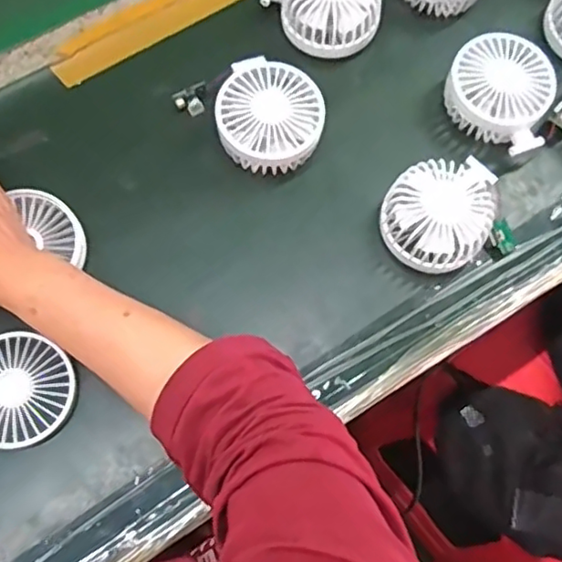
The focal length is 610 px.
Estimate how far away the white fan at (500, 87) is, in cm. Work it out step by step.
Edges: (510, 33), (510, 155)
True size ≈ 10.8 cm
Apparent size = 155 − 33 = 122 px
Depth = focal length × true size ÷ apparent size = 610 × 10.8 ÷ 122 = 54.0 cm
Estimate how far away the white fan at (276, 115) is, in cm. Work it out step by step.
Edges: (261, 56), (261, 173)
True size ≈ 10.0 cm
Apparent size = 173 − 56 = 117 px
Depth = focal length × true size ÷ apparent size = 610 × 10.0 ÷ 117 = 52.1 cm
